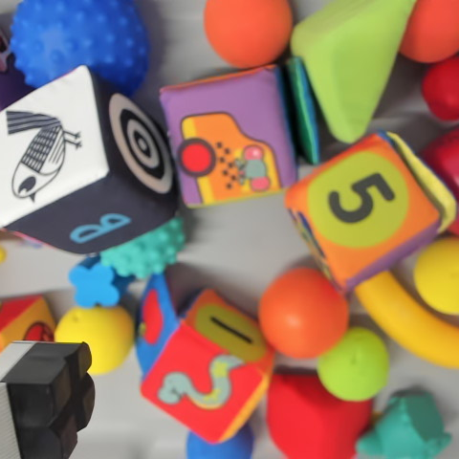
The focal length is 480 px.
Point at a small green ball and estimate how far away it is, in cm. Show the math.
Location: (358, 363)
Opposite edges: (331, 392), (382, 342)
Size in the image = √((382 - 331)² + (392 - 342)²) = 71 px
True size ≈ 5.9 cm
Depth = focal length · true size / size in the image = 480 · 5.9 / 71 = 39.9 cm
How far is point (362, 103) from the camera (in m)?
0.306
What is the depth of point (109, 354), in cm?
39.4
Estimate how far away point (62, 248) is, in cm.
31.6
